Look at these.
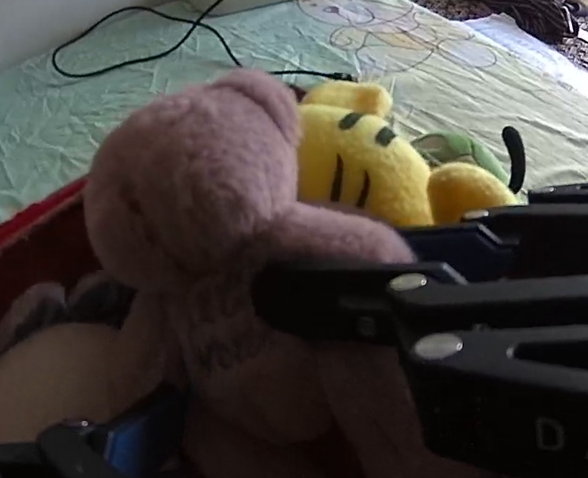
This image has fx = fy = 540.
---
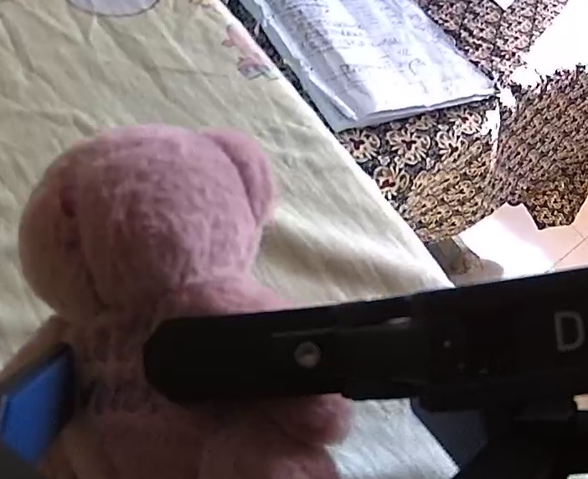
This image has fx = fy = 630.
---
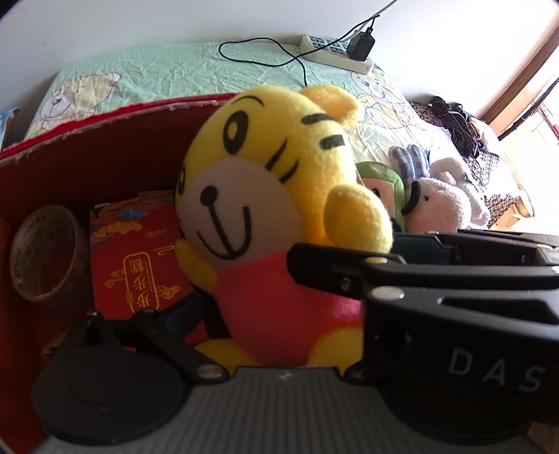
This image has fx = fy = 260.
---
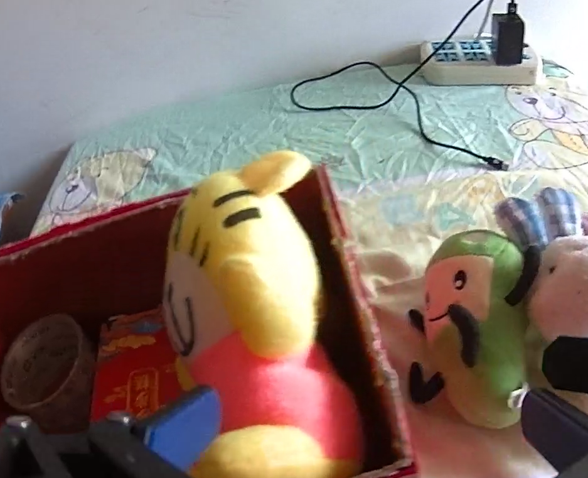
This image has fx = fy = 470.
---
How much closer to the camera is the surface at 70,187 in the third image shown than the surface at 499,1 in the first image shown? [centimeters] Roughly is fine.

77

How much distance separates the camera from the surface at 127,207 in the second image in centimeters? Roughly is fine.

13

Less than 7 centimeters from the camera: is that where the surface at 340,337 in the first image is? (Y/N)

N

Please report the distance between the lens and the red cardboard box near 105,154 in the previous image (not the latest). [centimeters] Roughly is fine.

14

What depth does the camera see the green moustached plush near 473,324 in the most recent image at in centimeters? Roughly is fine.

23

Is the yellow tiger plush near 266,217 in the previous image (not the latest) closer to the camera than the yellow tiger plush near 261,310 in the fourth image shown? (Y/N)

Y

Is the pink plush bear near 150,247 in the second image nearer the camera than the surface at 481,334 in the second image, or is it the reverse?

surface at 481,334 in the second image

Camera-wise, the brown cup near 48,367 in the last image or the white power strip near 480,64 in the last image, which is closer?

brown cup

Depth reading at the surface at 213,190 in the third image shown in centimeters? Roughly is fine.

12

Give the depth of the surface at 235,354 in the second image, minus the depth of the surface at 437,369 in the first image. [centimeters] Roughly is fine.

5

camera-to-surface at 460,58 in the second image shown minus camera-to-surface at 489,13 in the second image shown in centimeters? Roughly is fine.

-11

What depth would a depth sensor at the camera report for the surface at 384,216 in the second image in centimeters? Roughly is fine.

33

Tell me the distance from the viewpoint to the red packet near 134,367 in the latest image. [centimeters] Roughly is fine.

30

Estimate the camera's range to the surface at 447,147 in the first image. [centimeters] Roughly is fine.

29

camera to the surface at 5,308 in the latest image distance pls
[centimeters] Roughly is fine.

32

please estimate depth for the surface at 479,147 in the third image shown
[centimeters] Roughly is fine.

83

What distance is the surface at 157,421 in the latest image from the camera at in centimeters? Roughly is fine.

10

